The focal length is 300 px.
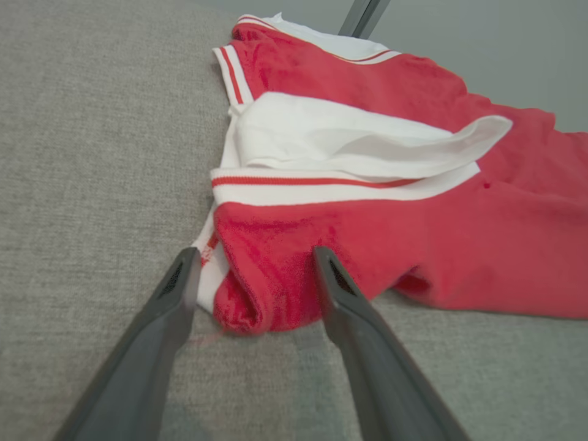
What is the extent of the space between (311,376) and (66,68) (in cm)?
17.3

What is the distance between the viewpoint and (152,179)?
115 millimetres

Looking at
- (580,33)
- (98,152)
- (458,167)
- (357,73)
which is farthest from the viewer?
(580,33)

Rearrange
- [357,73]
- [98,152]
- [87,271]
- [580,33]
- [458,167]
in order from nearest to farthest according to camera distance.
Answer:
[87,271]
[98,152]
[458,167]
[357,73]
[580,33]

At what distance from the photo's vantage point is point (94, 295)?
0.085 metres

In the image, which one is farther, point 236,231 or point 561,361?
point 561,361

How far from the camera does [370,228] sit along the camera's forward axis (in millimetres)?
119

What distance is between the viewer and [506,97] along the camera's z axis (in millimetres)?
740

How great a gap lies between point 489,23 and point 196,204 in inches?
28.26

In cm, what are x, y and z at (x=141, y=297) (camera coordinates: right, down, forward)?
(-4.8, 2.4, 9.0)

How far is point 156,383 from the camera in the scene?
0.063 metres

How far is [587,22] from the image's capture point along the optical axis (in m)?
0.601

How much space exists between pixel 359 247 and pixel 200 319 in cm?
6.1

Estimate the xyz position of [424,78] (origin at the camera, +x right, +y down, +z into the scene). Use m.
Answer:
(0.103, -0.114, 0.248)

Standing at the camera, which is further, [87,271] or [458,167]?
[458,167]

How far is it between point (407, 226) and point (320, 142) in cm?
5.1

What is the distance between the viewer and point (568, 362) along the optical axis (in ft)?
0.513

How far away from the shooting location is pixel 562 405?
14.2 cm

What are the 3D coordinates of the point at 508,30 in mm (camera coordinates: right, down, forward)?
(413, -367, 598)

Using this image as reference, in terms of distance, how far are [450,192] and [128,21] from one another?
21.8 centimetres

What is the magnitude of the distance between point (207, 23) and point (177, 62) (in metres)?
0.073

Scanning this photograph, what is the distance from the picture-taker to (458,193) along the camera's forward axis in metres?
0.164

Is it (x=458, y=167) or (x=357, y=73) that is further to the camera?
(x=357, y=73)
